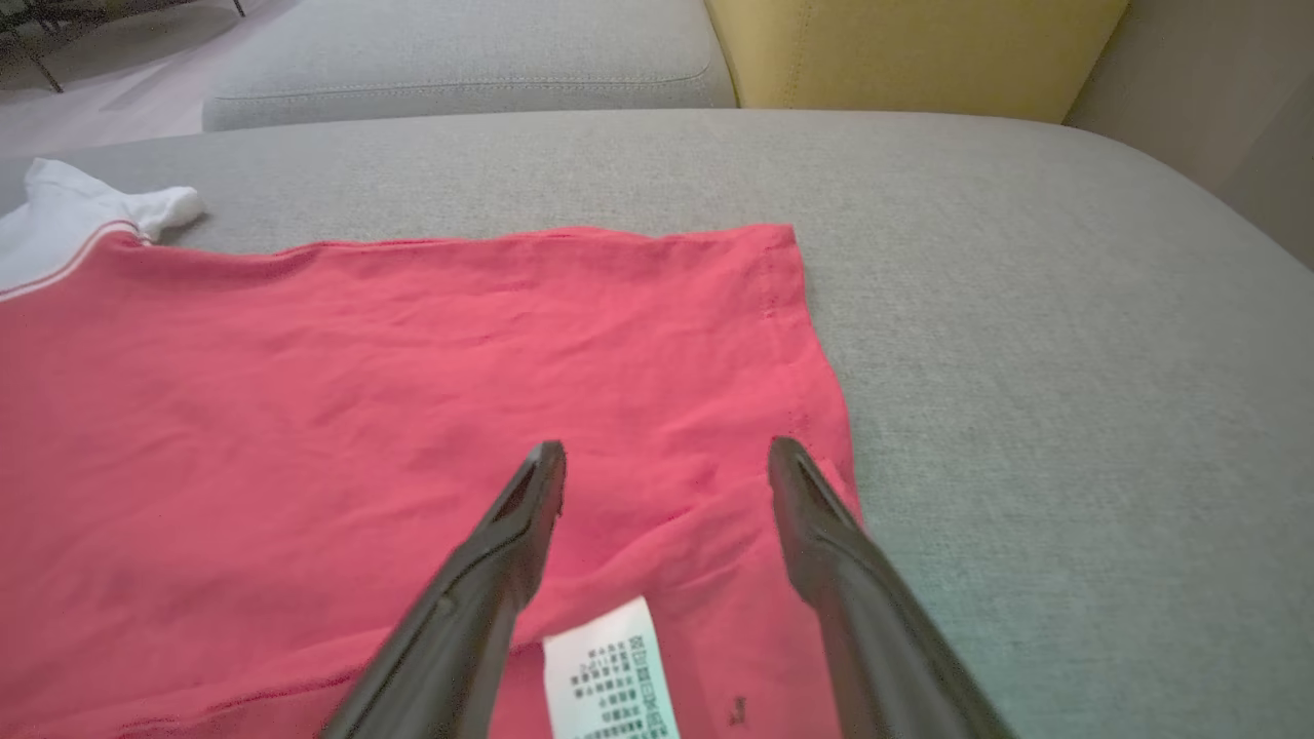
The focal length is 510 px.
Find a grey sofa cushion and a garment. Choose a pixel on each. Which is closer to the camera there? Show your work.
Grey sofa cushion: pixel (353, 60), depth ≈ 49.1 cm
Garment: pixel (275, 412), depth ≈ 16.2 cm
Compare the depths: 16.2 < 49.1
Answer: garment
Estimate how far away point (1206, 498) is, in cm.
16.2
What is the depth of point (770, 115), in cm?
35.2
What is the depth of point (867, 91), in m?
0.446
